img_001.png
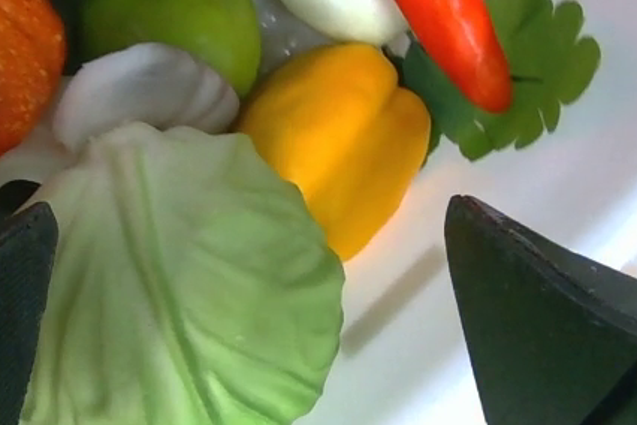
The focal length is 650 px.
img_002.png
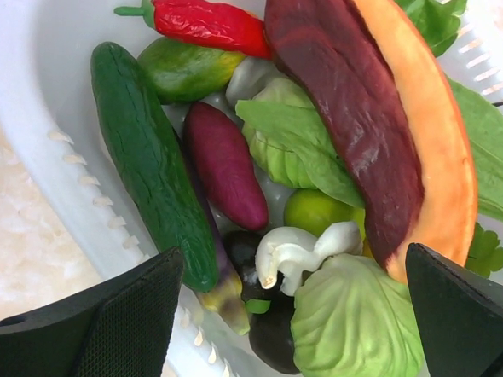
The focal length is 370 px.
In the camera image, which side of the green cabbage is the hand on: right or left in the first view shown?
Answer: right
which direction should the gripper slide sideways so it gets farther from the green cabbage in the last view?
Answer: left
